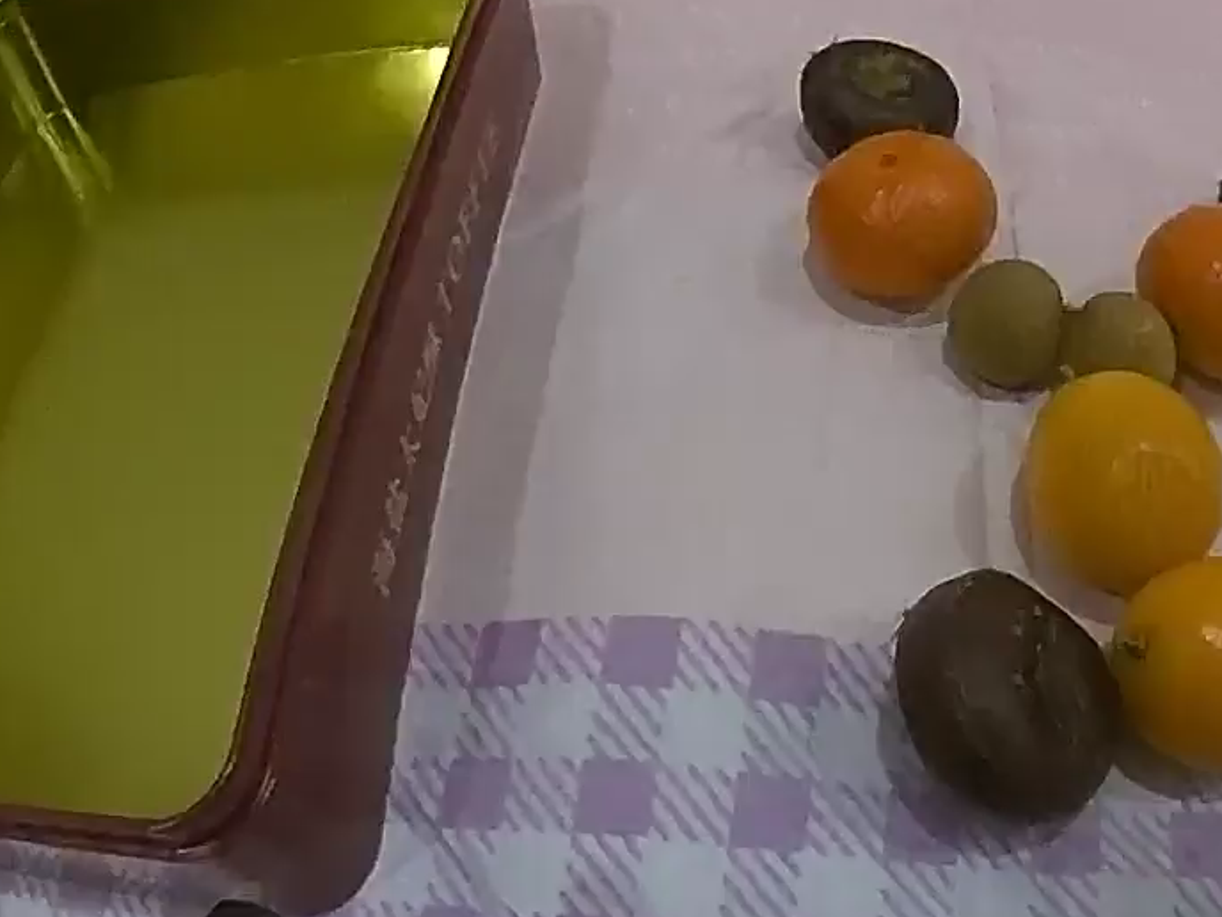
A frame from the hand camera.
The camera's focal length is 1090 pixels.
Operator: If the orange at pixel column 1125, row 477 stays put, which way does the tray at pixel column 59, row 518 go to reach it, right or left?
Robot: right
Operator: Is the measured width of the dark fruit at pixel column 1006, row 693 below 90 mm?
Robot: yes
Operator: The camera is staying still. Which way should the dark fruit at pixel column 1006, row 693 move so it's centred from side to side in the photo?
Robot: left
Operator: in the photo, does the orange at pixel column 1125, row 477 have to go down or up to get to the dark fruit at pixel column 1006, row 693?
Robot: down
